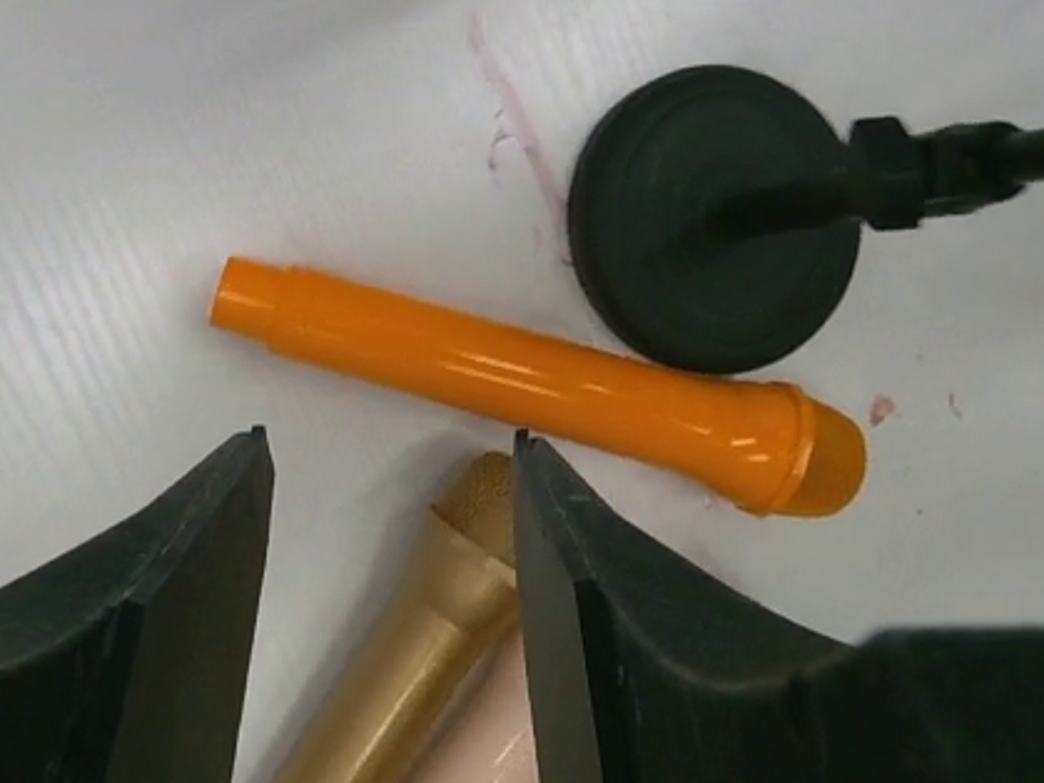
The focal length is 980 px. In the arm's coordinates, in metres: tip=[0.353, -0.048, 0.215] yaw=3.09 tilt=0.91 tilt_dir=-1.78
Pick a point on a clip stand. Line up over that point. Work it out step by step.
Clip stand: pixel (721, 203)
Where the gripper would land: (300, 404)
Gap right in the image ≈ 0.150 m
Gap up in the image ≈ 0.073 m
Image right, in the arm's axes = (cos(yaw), sin(yaw)) = (cos(3.09), sin(3.09)) = (-0.999, 0.052)
Image up, in the arm's axes = (-sin(yaw), cos(yaw)) = (-0.052, -0.999)
Move = gap right × image right + gap up × image up = 0.150 × (-0.999, 0.052) + 0.073 × (-0.052, -0.999) = (-0.154, -0.065) m
New position = tip + move = (0.353, -0.048) + (-0.154, -0.065) = (0.199, -0.113) m
Length of the move = √((-0.154)² + (-0.065)²) = 0.167 m
Lined up before moving (within 0.02 m)? 0.167 ≥ 0.02, so no
